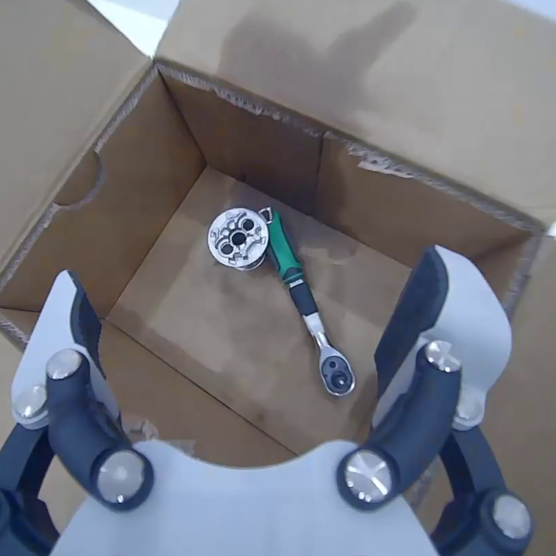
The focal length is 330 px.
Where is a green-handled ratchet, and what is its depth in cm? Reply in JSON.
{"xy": [336, 375], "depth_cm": 30.9}
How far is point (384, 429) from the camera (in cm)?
6.9
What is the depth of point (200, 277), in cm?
37.4
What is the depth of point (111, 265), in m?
0.34
